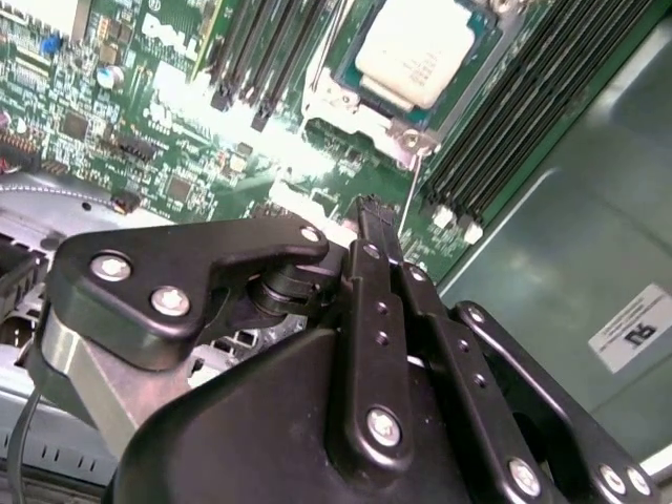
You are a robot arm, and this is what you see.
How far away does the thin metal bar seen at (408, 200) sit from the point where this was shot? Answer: Approximately 22.8 centimetres
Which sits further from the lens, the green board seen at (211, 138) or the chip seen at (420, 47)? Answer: The green board
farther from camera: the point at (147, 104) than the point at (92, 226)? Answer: No
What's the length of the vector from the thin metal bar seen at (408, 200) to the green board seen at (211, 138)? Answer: Approximately 10.9 centimetres
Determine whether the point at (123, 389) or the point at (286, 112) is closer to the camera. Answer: The point at (123, 389)
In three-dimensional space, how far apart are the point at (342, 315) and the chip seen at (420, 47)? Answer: Approximately 14.2 centimetres
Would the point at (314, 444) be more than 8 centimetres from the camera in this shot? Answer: No
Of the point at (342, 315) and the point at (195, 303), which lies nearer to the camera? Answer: The point at (195, 303)
